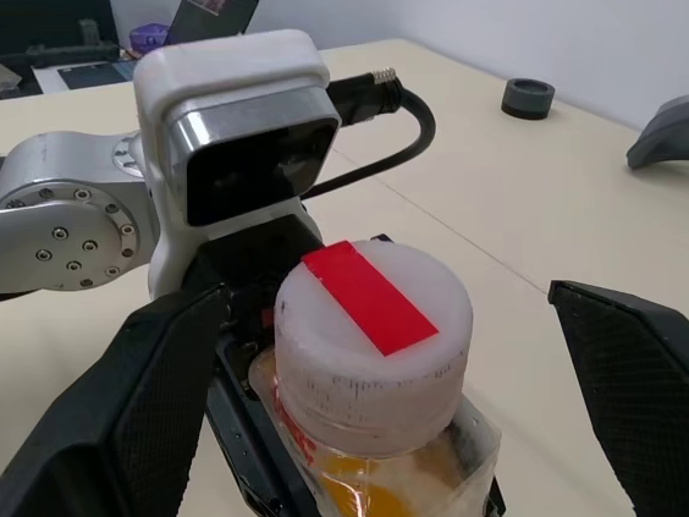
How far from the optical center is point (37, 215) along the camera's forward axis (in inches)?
6.90

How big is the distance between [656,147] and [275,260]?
0.531 m

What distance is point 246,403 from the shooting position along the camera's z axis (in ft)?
0.420

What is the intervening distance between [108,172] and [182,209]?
0.280 feet

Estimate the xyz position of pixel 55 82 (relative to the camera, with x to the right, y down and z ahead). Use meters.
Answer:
(-0.590, -0.359, 0.968)

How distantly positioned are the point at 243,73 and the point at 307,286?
0.051 metres

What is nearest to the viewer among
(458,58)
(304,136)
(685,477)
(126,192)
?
(685,477)

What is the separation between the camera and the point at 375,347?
3.68 inches

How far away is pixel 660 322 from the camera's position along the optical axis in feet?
0.245

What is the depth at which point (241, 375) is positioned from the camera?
0.434ft

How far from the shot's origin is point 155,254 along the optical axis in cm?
16.3

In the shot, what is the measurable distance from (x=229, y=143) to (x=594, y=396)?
0.089 m

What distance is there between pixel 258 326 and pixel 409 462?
2.30 inches

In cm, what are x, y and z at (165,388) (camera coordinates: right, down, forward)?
(-2.6, 1.9, 7.0)

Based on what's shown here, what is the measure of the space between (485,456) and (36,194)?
0.573ft

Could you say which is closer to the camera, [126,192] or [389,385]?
[389,385]

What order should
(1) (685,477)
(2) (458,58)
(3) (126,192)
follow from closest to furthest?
(1) (685,477), (3) (126,192), (2) (458,58)

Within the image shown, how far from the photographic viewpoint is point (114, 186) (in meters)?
0.186

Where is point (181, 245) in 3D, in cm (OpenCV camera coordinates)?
(-5.1, -0.4, 15.0)

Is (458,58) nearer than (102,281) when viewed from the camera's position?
No

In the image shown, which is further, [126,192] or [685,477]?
[126,192]

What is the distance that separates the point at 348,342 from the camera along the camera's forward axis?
0.310ft

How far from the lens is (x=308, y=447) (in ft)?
0.347
